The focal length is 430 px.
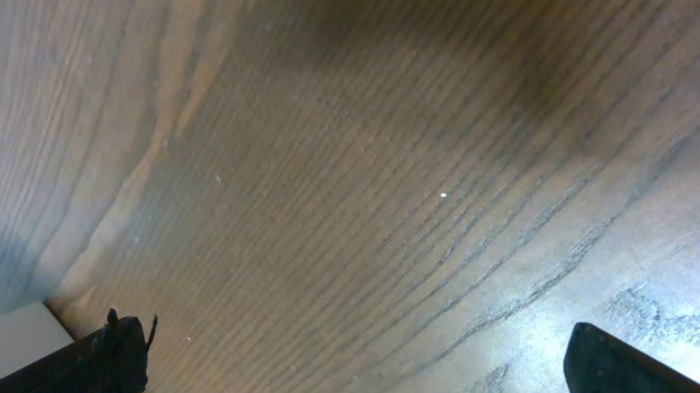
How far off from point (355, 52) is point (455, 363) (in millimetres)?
135

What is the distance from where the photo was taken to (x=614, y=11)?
127mm

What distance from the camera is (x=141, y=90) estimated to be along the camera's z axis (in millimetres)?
221

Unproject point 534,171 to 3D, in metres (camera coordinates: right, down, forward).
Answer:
(0.065, -0.009, 0.148)

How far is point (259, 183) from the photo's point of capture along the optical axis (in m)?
0.202

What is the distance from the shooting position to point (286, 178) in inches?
7.67

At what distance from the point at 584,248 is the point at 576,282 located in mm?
13

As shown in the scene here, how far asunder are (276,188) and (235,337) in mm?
95

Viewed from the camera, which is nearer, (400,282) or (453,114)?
(453,114)

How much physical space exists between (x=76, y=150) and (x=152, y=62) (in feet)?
0.294

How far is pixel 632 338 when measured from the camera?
0.482 feet

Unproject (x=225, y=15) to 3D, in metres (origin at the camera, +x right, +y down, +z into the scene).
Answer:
(-0.055, -0.080, 0.188)

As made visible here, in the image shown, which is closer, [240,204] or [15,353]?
[240,204]

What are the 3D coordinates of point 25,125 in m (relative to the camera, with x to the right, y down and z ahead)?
(-0.210, -0.046, 0.275)

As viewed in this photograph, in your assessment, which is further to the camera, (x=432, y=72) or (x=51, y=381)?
(x=432, y=72)

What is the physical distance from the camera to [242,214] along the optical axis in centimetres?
21.2

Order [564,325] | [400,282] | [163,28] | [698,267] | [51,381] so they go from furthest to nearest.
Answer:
1. [163,28]
2. [400,282]
3. [564,325]
4. [698,267]
5. [51,381]

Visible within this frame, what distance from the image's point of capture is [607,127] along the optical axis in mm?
135

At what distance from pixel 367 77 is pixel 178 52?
100 millimetres

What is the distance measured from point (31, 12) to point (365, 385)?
278mm

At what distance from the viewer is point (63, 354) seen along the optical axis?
73 millimetres

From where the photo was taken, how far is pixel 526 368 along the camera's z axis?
6.55 inches

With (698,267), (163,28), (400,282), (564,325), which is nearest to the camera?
(698,267)
